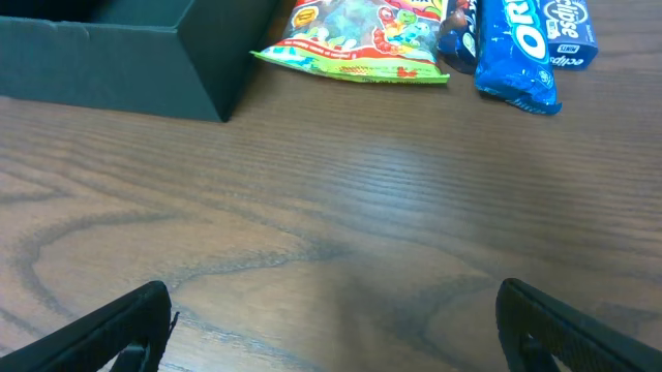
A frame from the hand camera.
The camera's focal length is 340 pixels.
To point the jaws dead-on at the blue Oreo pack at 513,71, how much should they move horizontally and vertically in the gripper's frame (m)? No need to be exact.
right: 0.12 m and up: 0.05 m
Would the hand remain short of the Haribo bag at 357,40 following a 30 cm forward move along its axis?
no
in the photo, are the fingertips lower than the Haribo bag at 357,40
yes
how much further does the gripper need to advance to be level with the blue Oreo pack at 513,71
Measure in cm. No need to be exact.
16 cm
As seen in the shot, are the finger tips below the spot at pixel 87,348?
no
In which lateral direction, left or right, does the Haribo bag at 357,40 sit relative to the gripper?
right
